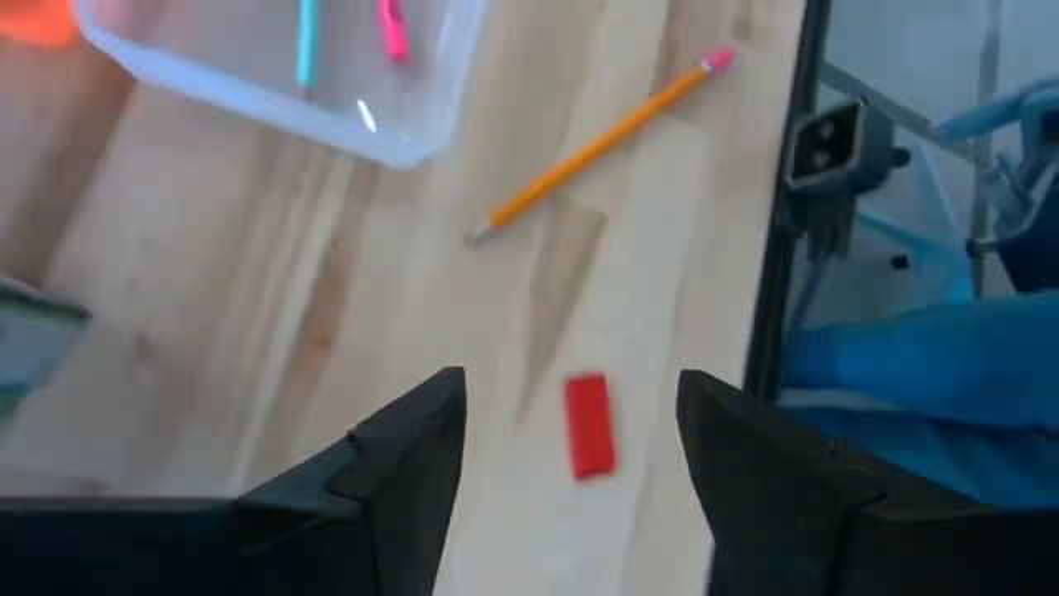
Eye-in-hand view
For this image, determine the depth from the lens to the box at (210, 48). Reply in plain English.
It's 22.6 centimetres away.

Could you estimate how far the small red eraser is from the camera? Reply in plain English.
The camera is 26.8 centimetres from the small red eraser.

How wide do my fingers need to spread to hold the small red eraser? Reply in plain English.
2.4 centimetres or so.

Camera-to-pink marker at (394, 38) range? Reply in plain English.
Estimated at 24.3 centimetres.

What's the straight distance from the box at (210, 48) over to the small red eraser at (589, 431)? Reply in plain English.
About 24.3 centimetres.

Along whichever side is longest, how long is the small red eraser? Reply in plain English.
Probably 5.0 centimetres.

